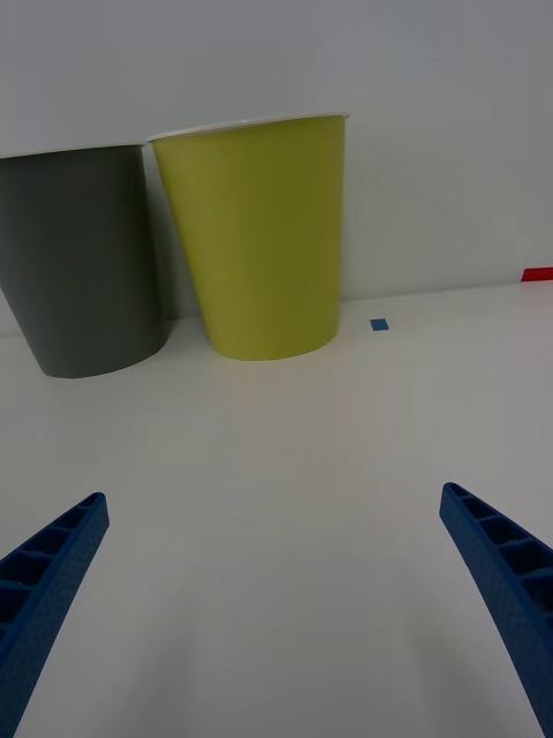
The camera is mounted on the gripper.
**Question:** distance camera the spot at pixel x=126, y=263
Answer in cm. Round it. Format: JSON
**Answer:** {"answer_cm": 48}

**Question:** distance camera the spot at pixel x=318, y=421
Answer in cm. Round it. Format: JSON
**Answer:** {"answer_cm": 37}

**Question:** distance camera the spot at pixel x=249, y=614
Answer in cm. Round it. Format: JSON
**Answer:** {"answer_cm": 22}

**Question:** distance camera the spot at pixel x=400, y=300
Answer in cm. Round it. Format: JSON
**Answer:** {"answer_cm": 62}

